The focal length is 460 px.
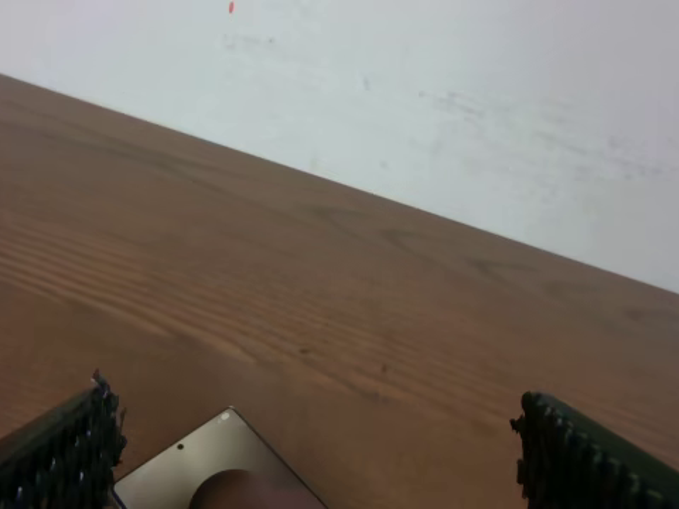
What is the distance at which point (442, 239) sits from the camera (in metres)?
0.570

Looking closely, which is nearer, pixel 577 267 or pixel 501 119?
pixel 501 119

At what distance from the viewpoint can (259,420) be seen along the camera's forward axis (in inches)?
11.10

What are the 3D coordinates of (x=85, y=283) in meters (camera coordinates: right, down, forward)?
(-0.186, 0.021, 0.331)

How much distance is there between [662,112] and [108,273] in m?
0.614

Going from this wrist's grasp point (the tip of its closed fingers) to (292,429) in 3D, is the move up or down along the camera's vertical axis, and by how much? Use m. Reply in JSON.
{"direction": "down", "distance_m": 0.074}

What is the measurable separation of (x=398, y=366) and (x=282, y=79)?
1.251 ft

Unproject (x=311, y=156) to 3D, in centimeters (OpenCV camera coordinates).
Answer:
(-3.7, -12.9, 60.6)

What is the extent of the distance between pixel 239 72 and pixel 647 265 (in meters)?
0.602

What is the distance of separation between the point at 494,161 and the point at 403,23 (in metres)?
0.202

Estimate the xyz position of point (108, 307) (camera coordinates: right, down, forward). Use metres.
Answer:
(-0.163, 0.037, 0.319)

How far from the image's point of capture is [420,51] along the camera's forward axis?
0.531 metres

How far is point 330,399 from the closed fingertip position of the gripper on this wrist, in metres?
0.226

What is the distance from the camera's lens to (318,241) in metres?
0.479

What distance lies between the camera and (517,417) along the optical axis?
0.352 m

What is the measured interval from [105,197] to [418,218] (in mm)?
366

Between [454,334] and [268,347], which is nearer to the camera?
[268,347]

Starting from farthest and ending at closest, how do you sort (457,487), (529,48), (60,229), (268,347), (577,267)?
(577,267), (529,48), (60,229), (268,347), (457,487)

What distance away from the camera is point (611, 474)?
67mm

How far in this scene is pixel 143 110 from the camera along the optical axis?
597mm

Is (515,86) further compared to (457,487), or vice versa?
(515,86)

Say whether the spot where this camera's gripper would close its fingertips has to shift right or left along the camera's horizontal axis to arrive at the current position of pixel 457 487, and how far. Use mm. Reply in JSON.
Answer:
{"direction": "right", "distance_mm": 76}

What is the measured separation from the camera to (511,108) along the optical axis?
21.76 inches

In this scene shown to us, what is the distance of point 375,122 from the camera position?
57.7 centimetres

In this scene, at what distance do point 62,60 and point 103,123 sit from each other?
0.109 meters

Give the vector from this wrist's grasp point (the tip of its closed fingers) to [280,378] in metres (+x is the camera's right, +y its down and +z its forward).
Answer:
(-0.038, 0.051, 0.219)

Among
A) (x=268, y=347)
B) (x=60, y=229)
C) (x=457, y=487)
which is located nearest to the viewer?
(x=457, y=487)
